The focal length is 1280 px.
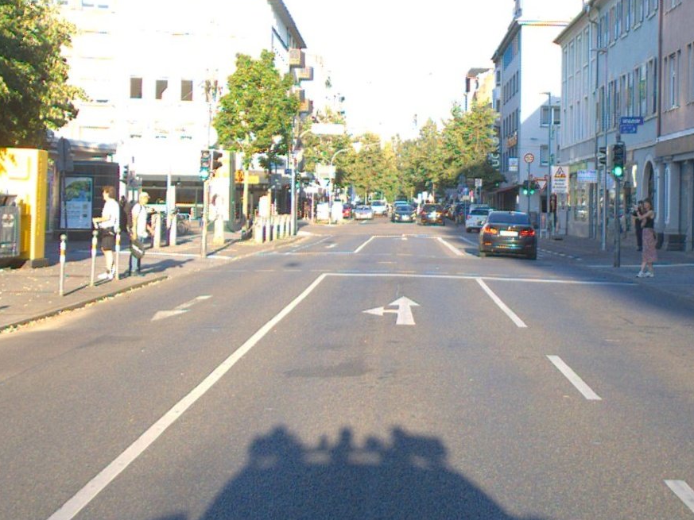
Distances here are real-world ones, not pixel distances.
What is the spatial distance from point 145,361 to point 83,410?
107 inches

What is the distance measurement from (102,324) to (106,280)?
733 cm

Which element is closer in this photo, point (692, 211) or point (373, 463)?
point (373, 463)

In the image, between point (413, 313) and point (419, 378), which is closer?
point (419, 378)

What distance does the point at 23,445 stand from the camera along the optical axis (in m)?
8.30

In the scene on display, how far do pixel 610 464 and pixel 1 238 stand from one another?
20368 mm

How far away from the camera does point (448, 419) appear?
8966 millimetres

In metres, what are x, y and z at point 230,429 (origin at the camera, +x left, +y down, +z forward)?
(0.76, 1.07, 8.64)

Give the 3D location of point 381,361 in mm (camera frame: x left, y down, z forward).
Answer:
(-328, 910, 12120)

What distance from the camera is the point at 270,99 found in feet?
172

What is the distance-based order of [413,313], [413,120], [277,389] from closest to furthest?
1. [277,389]
2. [413,313]
3. [413,120]

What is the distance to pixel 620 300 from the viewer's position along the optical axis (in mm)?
19962

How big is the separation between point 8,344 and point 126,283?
31.5 feet

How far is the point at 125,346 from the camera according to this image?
13774 mm

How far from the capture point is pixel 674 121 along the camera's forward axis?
146 feet

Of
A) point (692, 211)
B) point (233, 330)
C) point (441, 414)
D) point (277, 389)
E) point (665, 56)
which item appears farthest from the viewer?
point (665, 56)

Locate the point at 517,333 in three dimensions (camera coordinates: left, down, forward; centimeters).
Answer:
(-196, 81, 1475)

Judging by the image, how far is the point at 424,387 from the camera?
10.3 m

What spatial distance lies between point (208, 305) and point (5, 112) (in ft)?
36.6

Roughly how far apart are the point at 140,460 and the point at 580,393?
13.1 ft

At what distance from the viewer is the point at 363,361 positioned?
39.6 feet

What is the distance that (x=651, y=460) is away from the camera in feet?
25.1

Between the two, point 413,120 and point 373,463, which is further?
point 413,120
